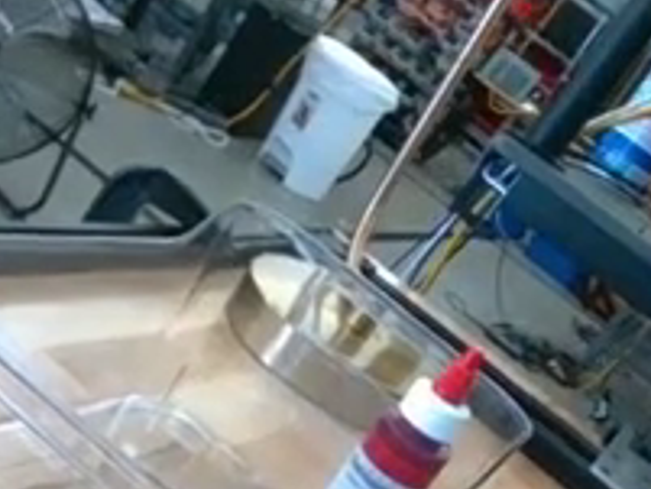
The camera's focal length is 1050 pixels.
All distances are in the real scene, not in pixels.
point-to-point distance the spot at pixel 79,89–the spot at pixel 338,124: 1.21 m.
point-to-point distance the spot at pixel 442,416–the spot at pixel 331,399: 0.11 m.
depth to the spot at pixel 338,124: 3.18 m.
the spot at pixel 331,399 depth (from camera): 0.52 m.
